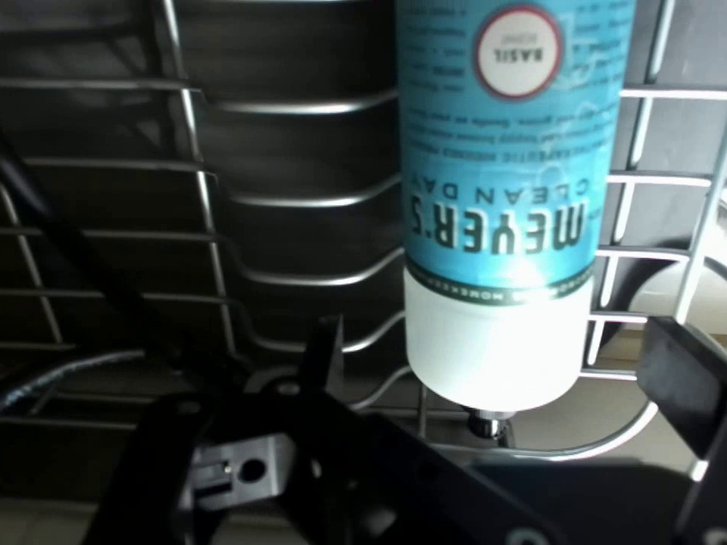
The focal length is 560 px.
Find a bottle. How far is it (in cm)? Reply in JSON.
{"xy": [511, 65], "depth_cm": 12.8}
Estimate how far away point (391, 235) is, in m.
0.230
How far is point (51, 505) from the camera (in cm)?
21.8
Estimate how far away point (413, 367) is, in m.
0.195
